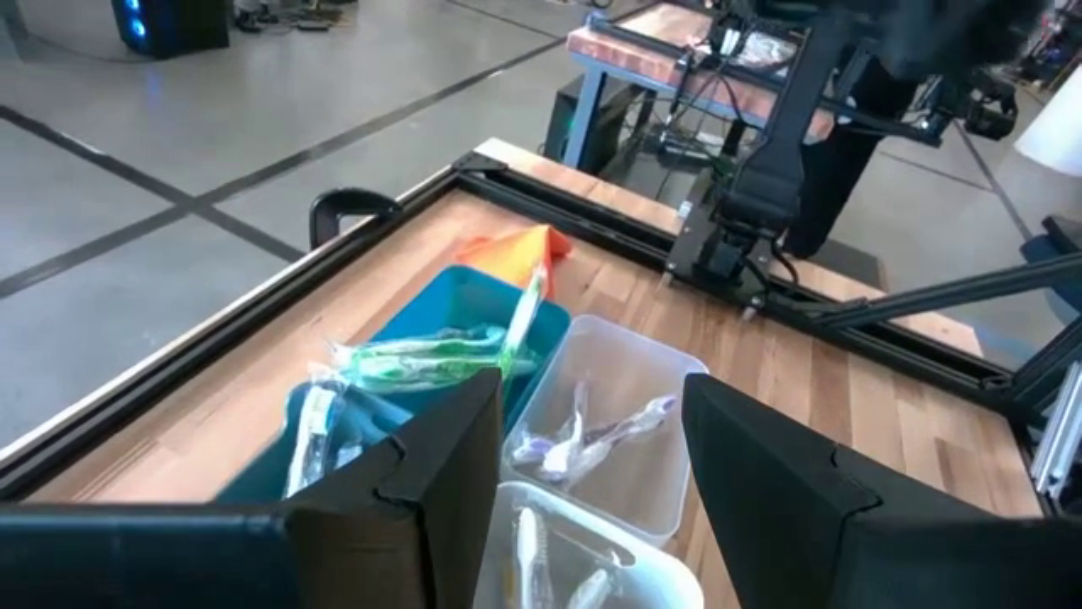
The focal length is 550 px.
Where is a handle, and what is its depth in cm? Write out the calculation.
Position in the image: (344, 202)
Endpoints: (309, 225), (380, 194)
Size in pixels = √((380 − 309)² + (225 − 194)²) = 77 px
True size ≈ 8.7 cm
Distance from the camera = focal length × true size / size in pixels = 550 × 8.7 / 77 = 62.1 cm
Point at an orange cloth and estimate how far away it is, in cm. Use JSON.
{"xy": [504, 256], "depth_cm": 55.7}
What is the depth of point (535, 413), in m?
0.42
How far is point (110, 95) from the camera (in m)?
2.46
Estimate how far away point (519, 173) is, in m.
0.79
